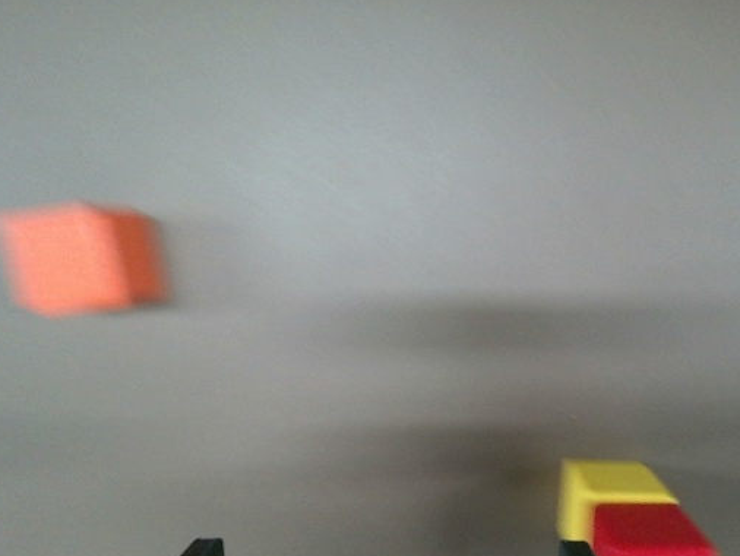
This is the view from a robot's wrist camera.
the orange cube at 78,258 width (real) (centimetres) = 6
